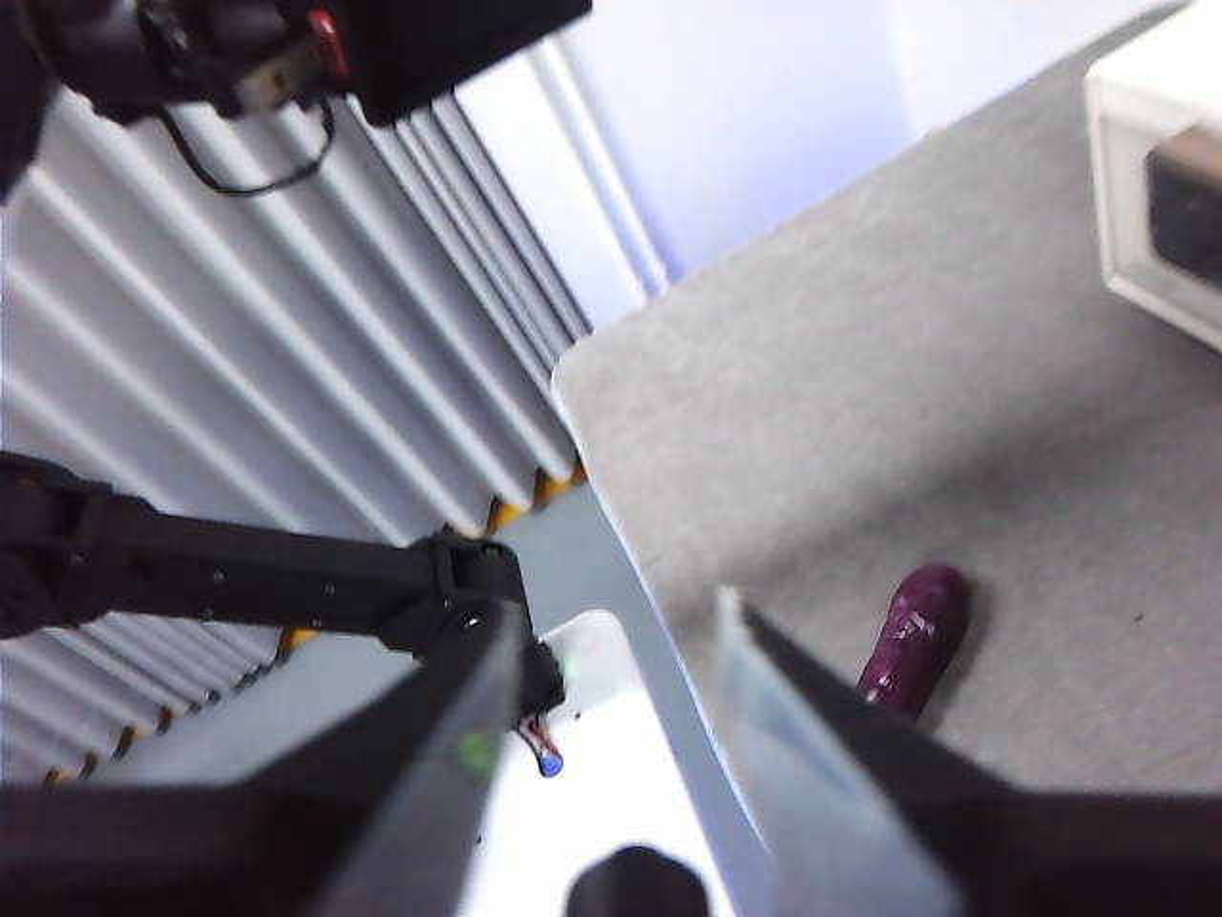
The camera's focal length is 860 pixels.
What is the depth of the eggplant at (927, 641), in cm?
49.8
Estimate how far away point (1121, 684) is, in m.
0.479
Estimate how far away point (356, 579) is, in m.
0.521
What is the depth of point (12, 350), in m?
1.353
